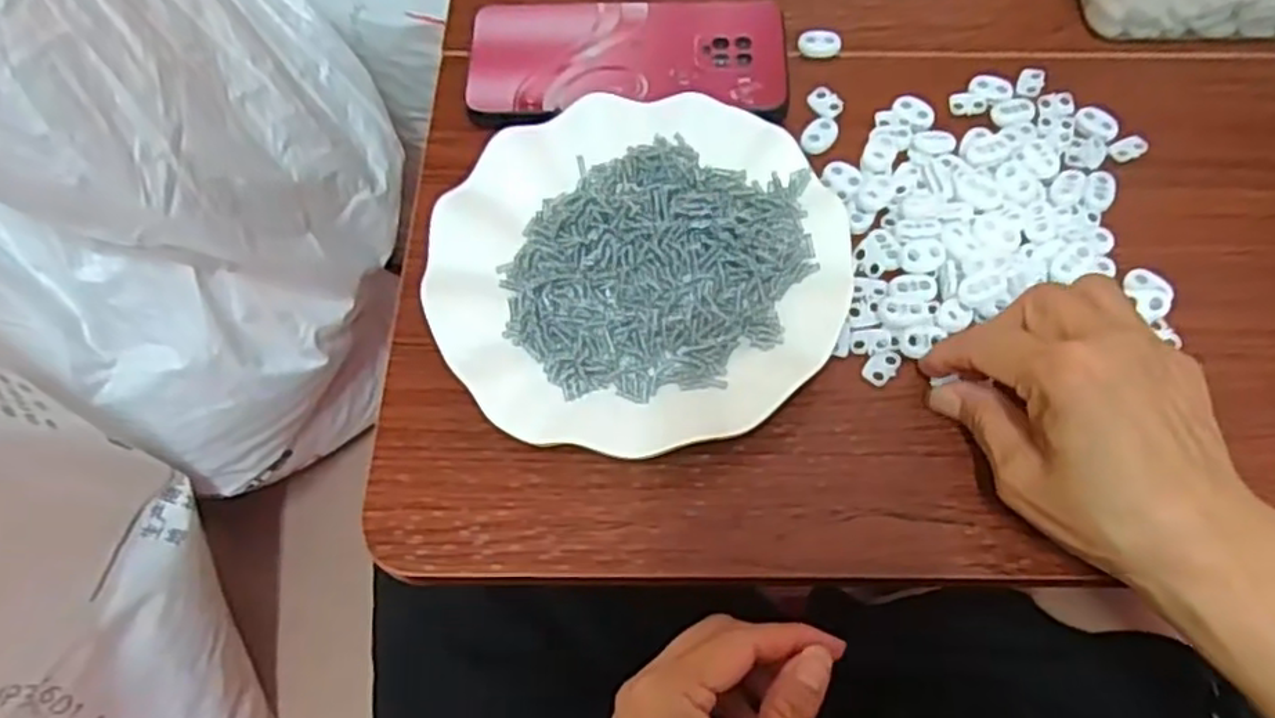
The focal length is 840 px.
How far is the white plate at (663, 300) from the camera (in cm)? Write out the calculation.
Edge pixels: (421, 278), (853, 276)
Physical size across the line of sight ≈ 19.7 cm
Size in the image = √((853 − 421)² + (278 − 276)²) = 432 px
Depth = focal length × physical size / size in the image = 840 × 19.7 / 432 = 38.3 cm
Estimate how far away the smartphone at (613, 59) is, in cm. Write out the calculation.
Edge pixels: (469, 63), (786, 59)
Physical size across the line of sight ≈ 16.6 cm
Size in the image = √((786 − 469)² + (63 − 59)²) = 317 px
Depth = focal length × physical size / size in the image = 840 × 16.6 / 317 = 44.0 cm
